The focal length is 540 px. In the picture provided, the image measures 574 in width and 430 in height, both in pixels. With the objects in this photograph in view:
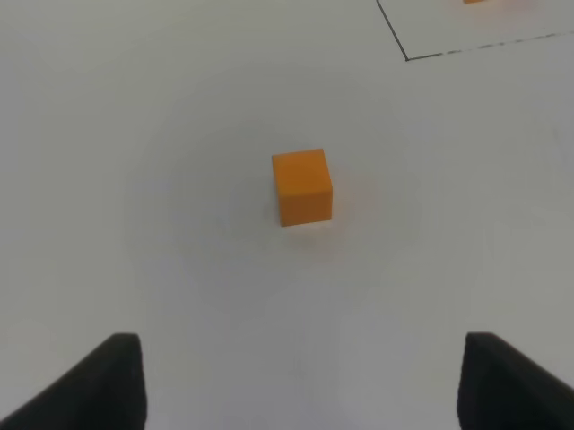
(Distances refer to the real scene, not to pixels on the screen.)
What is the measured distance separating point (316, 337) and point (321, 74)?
260 mm

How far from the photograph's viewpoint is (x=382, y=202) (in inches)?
16.23

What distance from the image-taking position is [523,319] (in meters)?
0.35

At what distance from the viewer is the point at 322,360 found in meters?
0.34

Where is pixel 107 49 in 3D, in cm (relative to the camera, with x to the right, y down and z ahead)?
(-17.8, -16.3, 52.9)

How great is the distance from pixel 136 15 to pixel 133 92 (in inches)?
4.65

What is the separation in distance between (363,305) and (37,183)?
270 millimetres

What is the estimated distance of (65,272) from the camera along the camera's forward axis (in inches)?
14.98

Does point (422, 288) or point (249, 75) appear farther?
point (249, 75)

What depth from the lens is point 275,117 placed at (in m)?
0.47

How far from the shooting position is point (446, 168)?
43.1 cm

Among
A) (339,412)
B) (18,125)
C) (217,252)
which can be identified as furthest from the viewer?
(18,125)

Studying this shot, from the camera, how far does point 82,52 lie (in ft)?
1.73

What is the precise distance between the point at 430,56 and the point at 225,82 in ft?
0.63

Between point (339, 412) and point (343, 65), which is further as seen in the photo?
point (343, 65)

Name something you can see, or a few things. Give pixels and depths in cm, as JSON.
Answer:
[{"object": "orange cube", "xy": [302, 185], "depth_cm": 37.4}]

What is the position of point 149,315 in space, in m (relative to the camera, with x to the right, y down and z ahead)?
(-0.094, 0.064, 0.359)

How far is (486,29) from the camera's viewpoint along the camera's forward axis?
53.9cm
